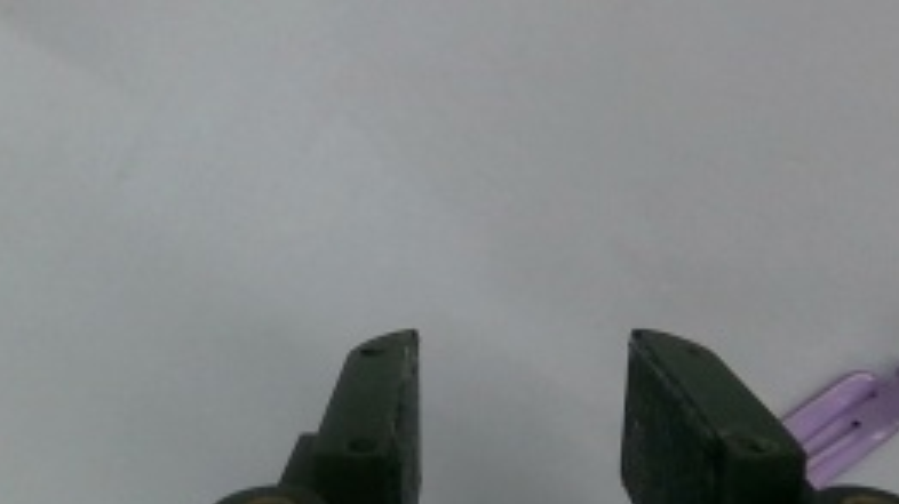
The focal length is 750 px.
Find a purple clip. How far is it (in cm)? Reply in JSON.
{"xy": [852, 416], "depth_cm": 15.1}
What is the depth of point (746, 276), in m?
0.155
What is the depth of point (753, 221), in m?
0.155
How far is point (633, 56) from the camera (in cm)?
15.8
